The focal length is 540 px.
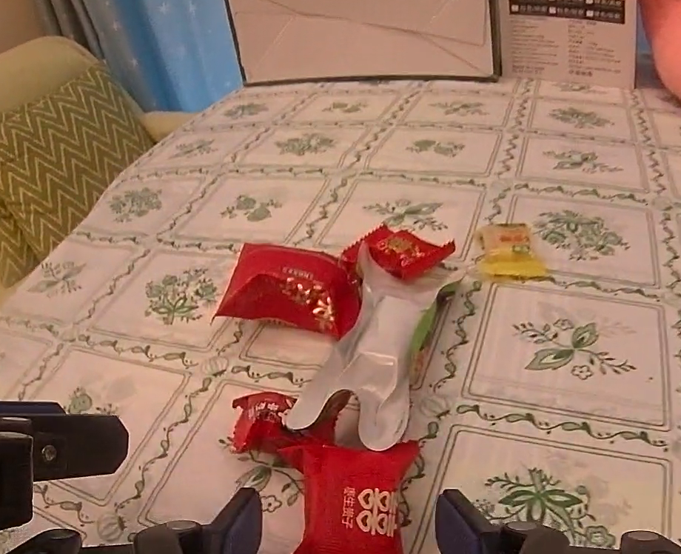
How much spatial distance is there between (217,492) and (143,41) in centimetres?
132.2

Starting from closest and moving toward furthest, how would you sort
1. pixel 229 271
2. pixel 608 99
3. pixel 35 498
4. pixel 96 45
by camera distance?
pixel 35 498, pixel 229 271, pixel 608 99, pixel 96 45

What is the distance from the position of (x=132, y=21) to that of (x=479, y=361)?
1.321 metres

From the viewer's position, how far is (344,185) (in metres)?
0.358

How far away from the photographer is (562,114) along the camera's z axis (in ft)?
1.361

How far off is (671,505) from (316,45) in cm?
51.3

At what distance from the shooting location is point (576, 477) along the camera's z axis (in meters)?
0.170

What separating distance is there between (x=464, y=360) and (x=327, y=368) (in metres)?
0.061

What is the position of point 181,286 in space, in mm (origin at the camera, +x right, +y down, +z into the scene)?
(-88, 4, 301)

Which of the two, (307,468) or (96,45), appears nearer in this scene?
(307,468)

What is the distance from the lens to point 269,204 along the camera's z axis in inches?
14.05

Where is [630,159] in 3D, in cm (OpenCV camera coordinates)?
(19.6, -8.7, 33.9)

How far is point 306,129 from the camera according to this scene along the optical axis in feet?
1.461

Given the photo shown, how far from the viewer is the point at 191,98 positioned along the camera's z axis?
1.274 m

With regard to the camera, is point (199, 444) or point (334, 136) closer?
point (199, 444)

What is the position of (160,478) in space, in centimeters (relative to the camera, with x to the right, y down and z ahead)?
(-7.1, 7.6, 19.8)

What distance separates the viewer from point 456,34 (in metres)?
0.482

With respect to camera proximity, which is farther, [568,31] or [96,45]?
[96,45]

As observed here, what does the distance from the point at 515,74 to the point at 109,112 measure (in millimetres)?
919

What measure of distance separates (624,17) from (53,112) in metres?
1.051

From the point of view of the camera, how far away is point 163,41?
3.940ft

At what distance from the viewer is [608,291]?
24.3cm

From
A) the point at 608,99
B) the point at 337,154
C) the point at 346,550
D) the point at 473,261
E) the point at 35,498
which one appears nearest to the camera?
the point at 346,550
